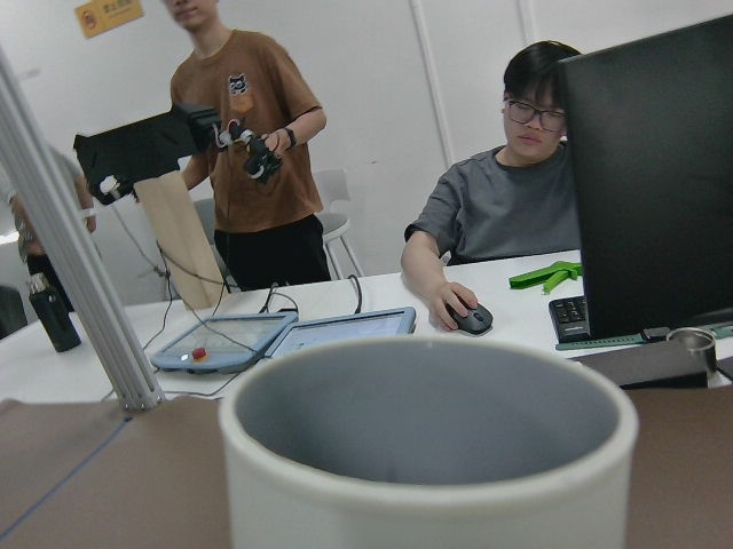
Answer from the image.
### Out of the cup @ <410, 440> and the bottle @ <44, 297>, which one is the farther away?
The bottle.

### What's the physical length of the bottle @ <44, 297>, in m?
Approximately 0.227 metres.

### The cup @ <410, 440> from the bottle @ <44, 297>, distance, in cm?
It's about 157.1 centimetres.

